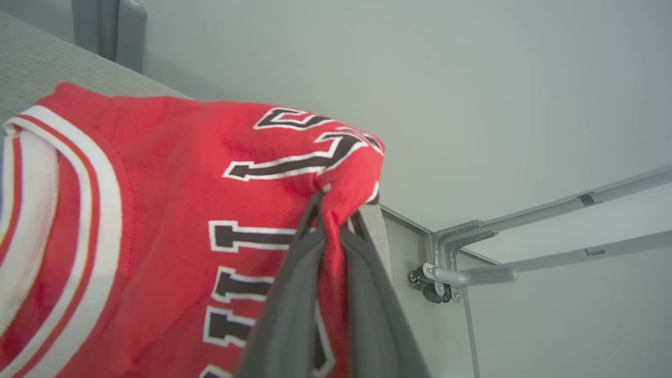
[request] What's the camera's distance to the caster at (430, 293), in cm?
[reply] 84.3
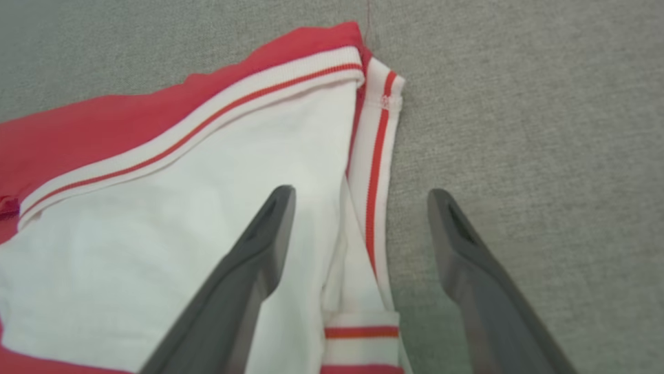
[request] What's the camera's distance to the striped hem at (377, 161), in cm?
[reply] 13.3
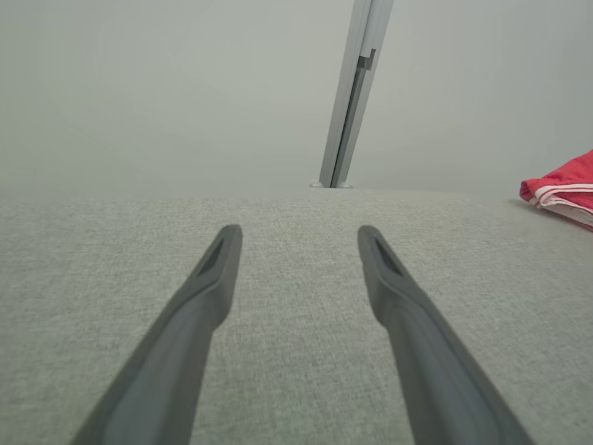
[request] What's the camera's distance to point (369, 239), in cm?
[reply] 9.3
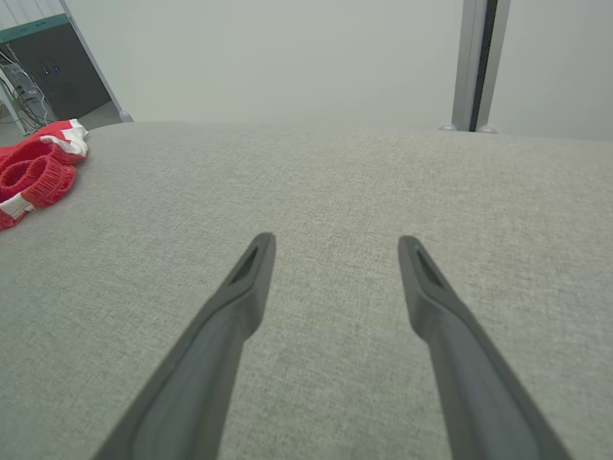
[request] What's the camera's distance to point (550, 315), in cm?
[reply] 13.8
